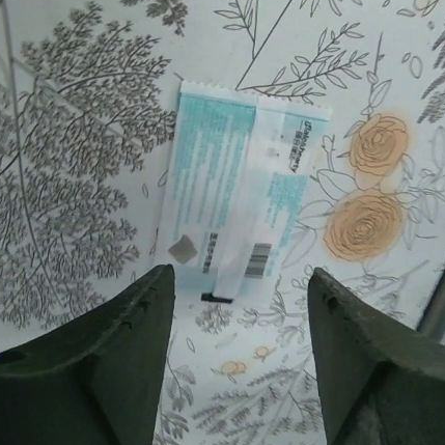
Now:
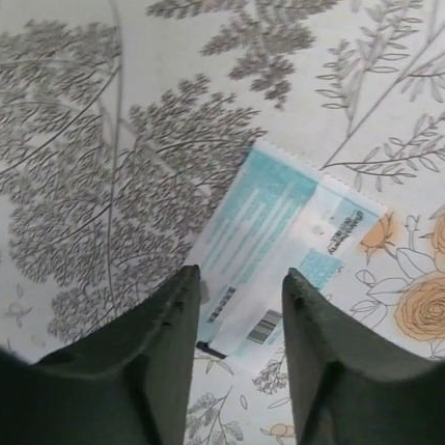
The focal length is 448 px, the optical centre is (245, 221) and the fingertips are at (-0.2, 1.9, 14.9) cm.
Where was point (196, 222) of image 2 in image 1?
[113, 163]
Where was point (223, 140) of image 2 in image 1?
[127, 73]
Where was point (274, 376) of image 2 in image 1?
[217, 314]
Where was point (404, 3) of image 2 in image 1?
out of view
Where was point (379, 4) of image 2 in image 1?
out of view
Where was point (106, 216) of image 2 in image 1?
[16, 167]
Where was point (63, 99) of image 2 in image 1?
out of view
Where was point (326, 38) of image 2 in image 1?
out of view
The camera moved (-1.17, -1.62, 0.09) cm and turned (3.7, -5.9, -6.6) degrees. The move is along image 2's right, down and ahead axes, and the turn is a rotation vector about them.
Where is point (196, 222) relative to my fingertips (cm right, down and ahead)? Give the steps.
Same point in image 1: (113, 163)
Lens distortion: small
With the camera's turn undone = (113, 163) rotated by (-3.7, 5.9, 6.6) degrees = (168, 181)
Shift in y = 181 - 222 = -41 px
Pixels from centre = 181 - 221 = -40 px
Depth = (focal length * move down - pixels from centre * move ahead) / shift = (448 * (-1.62) - (-40) * 0.09) / (-41) = (-725.76 - (-3.6)) / (-41) = -722.16 / (-41) = 17.6 cm
Right of the camera = (x - centre x) * depth / focal length = (196 - 245) * 17.6 / 448 = -1.9 cm
Down from the camera = (y - centre y) * depth / focal length = (222 - 221) * 17.6 / 448 = 0.0 cm
Offset = (right, down, depth) - fingertips = (-1.9, 0.0, 17.6) - (-0.2, 1.9, 14.9) = (-1.7, -1.9, 2.7) cm
Is that point where the fingertips would close? no
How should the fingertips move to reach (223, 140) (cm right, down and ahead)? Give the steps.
Same point in image 1: (127, 73)
Lens distortion: small
With the camera's turn undone = (127, 73) rotated by (-3.7, 5.9, 6.6) degrees = (192, 98)
Shift in y = 98 - 140 = -42 px
Pixels from centre = 98 - 221 = -123 px
Depth = (focal length * move down - pixels from centre * move ahead) / shift = (448 * (-1.62) - (-123) * 0.09) / (-42) = (-725.76 - (-11.07)) / (-42) = -714.69 / (-42) = 17.0 cm
Right of the camera = (x - centre x) * depth / focal length = (223 - 245) * 17.0 / 448 = -0.8 cm
Down from the camera = (y - centre y) * depth / focal length = (140 - 221) * 17.0 / 448 = -3.1 cm
Offset = (right, down, depth) - fingertips = (-0.8, -3.1, 17.0) - (-0.2, 1.9, 14.9) = (-0.6, -5.0, 2.1) cm
Is that point where the fingertips would close? no
